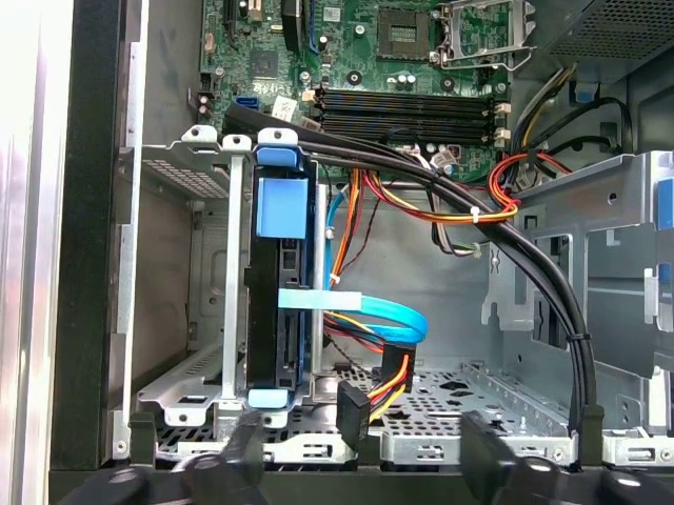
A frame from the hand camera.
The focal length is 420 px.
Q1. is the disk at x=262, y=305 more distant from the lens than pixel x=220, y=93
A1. no

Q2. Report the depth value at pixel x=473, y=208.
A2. 9.5 in

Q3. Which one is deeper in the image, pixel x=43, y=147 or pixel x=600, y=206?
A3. pixel x=43, y=147

